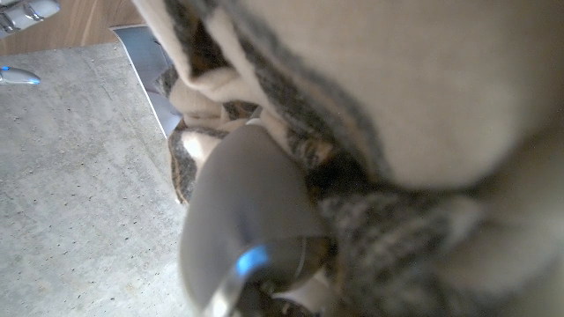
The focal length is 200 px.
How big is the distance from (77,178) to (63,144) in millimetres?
104

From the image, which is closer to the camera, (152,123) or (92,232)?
(92,232)

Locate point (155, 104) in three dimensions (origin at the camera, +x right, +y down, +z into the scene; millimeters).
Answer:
(-458, -211, 702)

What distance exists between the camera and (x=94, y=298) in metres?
0.659

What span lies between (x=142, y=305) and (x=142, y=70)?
797mm

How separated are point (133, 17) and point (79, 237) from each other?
67.9 centimetres

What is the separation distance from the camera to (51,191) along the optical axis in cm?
60.5

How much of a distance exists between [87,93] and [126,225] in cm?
44.6

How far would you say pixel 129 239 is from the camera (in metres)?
0.731

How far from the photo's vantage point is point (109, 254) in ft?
2.271

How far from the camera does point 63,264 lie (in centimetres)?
61.4

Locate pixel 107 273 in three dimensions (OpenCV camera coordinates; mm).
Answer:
(-615, 340, 686)

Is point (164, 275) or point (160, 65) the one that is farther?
point (164, 275)

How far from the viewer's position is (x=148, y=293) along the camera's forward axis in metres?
0.767

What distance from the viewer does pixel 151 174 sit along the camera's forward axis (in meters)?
0.787

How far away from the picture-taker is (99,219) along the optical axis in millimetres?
677

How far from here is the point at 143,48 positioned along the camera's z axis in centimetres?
66.8

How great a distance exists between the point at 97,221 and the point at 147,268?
240 millimetres

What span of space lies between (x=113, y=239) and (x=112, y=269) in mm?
99

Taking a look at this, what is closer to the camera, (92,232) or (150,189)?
(92,232)

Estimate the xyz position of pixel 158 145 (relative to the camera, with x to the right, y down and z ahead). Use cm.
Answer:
(-51.6, -8.6, 80.7)
